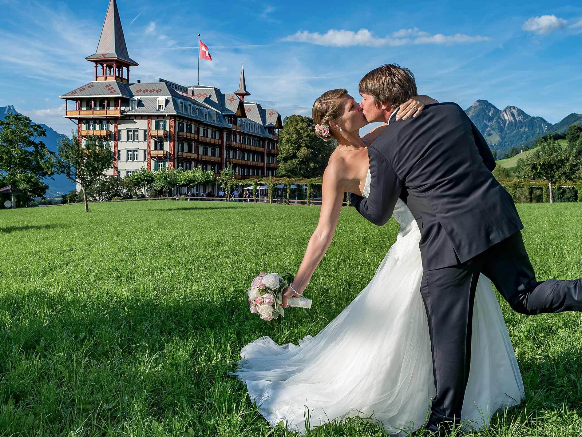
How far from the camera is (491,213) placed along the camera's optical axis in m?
2.42

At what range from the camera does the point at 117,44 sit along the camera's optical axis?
66582mm

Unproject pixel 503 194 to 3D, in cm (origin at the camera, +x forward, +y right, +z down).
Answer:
(251, 120, -14)

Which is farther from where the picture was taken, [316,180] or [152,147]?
[152,147]

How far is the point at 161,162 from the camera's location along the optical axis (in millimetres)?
65278

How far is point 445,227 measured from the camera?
2.42 meters

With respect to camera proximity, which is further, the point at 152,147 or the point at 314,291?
the point at 152,147

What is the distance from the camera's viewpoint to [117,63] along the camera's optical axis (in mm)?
66333

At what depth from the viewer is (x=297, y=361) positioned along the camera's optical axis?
3.50m

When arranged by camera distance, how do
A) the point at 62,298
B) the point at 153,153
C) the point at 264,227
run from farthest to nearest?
the point at 153,153 > the point at 264,227 > the point at 62,298

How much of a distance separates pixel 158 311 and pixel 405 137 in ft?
11.8

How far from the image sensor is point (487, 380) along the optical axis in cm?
280

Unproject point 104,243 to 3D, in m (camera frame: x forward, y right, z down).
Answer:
(11.61, -4.93, 0.65)

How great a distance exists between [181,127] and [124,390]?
217ft

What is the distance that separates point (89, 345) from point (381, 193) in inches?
115

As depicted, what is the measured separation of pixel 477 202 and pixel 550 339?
2768 mm

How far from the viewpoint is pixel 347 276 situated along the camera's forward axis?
7.02m

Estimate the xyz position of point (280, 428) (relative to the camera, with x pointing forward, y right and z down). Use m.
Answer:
(2.78, -0.07, 1.32)

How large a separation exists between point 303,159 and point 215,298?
203 ft

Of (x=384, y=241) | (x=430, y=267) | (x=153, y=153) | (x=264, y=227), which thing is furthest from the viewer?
(x=153, y=153)

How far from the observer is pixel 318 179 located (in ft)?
156

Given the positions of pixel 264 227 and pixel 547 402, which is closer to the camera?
pixel 547 402

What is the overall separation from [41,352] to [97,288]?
2.51 metres
